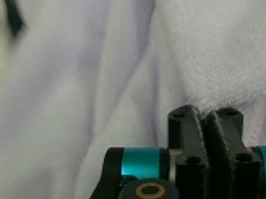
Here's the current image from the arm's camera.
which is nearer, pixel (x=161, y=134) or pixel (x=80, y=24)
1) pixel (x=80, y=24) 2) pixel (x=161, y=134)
2
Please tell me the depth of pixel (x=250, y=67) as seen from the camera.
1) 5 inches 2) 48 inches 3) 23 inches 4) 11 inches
1
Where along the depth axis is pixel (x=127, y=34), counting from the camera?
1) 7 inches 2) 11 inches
1
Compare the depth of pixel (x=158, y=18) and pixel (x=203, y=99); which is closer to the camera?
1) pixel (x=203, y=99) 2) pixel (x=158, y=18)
1
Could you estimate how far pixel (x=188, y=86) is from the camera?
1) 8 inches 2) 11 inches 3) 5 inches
3
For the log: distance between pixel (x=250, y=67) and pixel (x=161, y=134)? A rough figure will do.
2 inches
